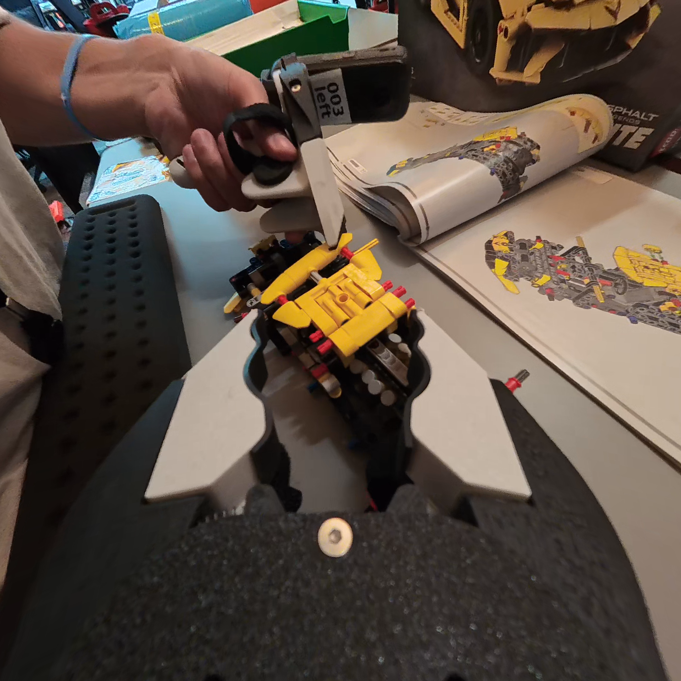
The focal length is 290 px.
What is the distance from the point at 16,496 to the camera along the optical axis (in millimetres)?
179

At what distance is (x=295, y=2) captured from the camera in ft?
1.662

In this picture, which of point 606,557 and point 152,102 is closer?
point 606,557

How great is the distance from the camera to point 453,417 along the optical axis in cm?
7.7

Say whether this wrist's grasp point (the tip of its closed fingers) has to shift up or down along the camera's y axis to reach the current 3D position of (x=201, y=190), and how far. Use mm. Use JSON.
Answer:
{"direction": "up", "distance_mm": 99}

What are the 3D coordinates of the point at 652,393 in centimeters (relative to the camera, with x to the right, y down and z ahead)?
(17.2, 2.9, 15.8)

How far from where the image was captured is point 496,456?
0.067m

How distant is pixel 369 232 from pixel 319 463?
217mm

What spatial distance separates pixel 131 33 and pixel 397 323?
1.170 meters

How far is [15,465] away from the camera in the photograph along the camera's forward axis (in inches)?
7.24

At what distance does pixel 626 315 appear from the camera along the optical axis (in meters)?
0.185

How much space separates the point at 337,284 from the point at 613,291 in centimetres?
19.4

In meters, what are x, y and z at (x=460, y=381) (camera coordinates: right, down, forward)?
(0.037, 0.013, 0.089)

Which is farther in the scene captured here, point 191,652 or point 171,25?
point 171,25

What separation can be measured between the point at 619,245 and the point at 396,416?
223 mm

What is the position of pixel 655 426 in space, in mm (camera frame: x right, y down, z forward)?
(164, 45, 148)

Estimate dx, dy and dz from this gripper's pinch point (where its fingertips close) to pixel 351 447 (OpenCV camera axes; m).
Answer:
(0.007, 0.078, 0.014)

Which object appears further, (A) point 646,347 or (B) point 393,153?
(B) point 393,153

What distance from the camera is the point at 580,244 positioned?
8.75 inches

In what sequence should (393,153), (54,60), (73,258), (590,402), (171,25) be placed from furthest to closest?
(171,25), (393,153), (73,258), (54,60), (590,402)

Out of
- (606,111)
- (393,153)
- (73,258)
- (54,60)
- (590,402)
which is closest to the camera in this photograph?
(590,402)

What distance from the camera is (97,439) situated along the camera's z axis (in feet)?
0.587

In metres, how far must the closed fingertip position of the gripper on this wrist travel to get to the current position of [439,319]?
0.096

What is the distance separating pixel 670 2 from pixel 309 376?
365 millimetres

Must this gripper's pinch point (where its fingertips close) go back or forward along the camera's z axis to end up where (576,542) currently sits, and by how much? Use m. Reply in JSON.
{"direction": "back", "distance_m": 0.100}

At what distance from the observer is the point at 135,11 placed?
1.948 metres

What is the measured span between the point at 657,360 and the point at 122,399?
336 millimetres
